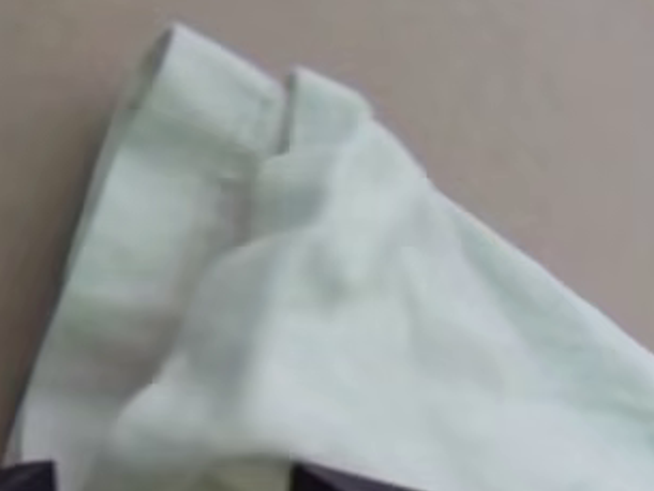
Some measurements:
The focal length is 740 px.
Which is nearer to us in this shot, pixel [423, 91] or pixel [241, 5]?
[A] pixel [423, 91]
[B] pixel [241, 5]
[B]
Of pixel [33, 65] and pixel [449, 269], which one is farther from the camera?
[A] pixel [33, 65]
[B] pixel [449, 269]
[B]
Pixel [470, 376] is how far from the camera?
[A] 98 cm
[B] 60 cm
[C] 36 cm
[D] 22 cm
[D]
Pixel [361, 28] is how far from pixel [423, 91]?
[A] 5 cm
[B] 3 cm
[B]
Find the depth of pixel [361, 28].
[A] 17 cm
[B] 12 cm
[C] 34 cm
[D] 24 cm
[D]
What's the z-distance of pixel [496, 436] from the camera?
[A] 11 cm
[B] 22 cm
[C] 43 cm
[B]
